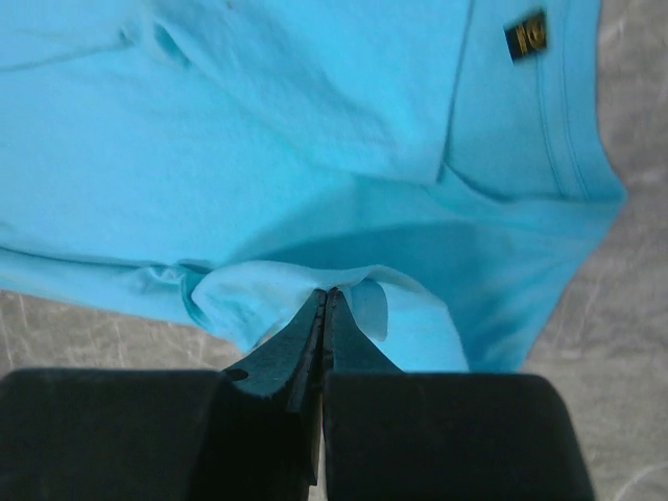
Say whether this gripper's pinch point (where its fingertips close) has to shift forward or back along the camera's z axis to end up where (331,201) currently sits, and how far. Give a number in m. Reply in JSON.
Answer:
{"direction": "forward", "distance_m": 0.087}

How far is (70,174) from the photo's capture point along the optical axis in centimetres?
28.5

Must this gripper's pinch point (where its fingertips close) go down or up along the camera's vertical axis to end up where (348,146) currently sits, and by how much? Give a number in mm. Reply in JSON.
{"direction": "up", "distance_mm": 73}

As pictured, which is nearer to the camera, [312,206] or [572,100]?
[572,100]

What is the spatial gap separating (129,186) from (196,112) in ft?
0.254

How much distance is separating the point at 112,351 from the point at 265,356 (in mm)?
320

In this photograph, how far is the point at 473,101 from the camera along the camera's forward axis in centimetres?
19.6

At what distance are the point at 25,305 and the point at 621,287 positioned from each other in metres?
0.447

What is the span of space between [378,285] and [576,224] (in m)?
0.104

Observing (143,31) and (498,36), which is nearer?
(498,36)

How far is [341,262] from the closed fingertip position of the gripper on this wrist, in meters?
0.100

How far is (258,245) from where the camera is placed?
26.1 centimetres

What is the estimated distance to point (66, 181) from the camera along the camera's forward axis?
0.946 feet

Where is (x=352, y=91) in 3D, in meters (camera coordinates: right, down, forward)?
(0.005, -0.081, 0.209)

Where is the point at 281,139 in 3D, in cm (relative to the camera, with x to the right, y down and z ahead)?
(-3.4, -6.1, 22.8)

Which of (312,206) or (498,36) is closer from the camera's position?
(498,36)

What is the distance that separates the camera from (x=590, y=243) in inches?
8.02

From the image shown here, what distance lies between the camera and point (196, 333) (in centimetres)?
30.5

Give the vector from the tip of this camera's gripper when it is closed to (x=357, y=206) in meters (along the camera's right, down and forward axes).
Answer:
(0.014, -0.043, 0.084)

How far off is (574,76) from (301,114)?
13.0 cm

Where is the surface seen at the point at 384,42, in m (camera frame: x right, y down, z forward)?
(0.020, -0.100, 0.197)

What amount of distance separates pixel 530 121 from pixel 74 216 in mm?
307

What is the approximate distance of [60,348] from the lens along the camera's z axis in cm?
36.3

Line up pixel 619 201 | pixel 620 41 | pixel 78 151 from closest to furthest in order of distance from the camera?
pixel 620 41
pixel 619 201
pixel 78 151

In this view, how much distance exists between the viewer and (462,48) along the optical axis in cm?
18.9

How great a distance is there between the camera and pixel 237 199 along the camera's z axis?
25.3 cm

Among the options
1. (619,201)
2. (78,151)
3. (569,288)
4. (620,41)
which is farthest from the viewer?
(78,151)
